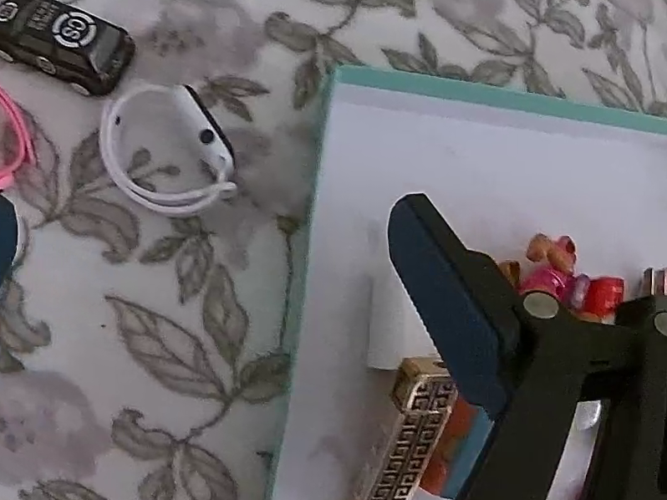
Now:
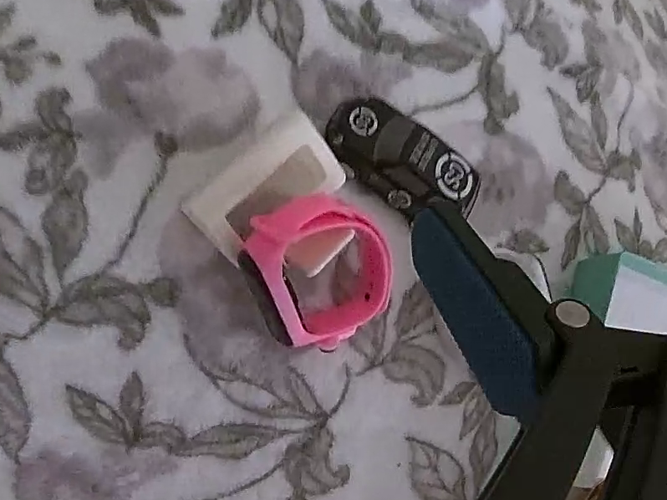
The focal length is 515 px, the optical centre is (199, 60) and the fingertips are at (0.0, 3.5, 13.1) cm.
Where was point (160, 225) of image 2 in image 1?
out of view
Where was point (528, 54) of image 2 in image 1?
out of view
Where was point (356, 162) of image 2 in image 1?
[5, 45]
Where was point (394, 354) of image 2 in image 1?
[70, 207]
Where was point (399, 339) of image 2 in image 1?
[74, 193]
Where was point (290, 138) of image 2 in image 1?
out of view
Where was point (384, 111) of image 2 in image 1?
out of view
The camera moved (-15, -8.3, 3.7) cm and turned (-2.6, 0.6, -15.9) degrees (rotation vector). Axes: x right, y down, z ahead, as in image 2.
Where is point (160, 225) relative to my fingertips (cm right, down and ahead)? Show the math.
Match in image 1: out of view, so can't triangulate
Depth by eye: about 18.2 cm
Right of the camera: about -1.4 cm
Down from the camera: about 6.1 cm
From the fingertips = (right, down, depth) - fingertips = (-1.4, 6.1, 18.2) - (0.0, 3.5, 13.1) = (-1.4, 2.6, 5.1) cm
Would closing now pinch that exact spot? no
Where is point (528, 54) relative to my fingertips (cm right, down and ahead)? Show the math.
Match in image 1: out of view, so can't triangulate
Depth by eye: about 24.6 cm
Right of the camera: about 18.5 cm
Down from the camera: about -0.3 cm
From the fingertips = (right, down, depth) - fingertips = (18.5, -0.3, 24.6) - (0.0, 3.5, 13.1) = (18.5, -3.8, 11.5) cm
Would closing now pinch that exact spot? no
